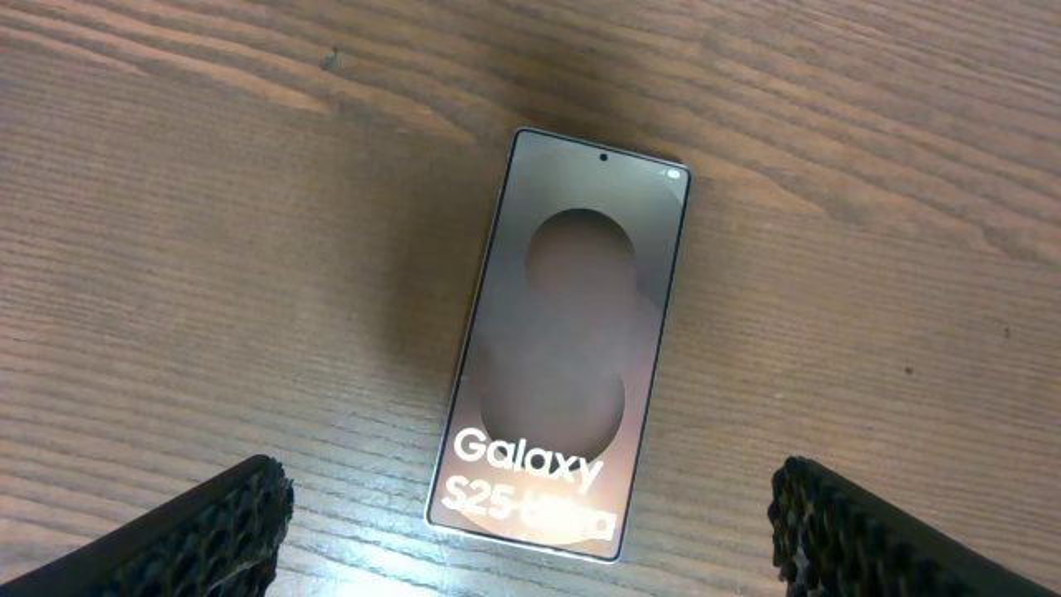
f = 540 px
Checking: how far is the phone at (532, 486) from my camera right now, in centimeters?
Approx. 20.5 cm.
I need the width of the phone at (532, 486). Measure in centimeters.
Approx. 7.6 cm.
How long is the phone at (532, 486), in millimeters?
Approx. 161 mm.
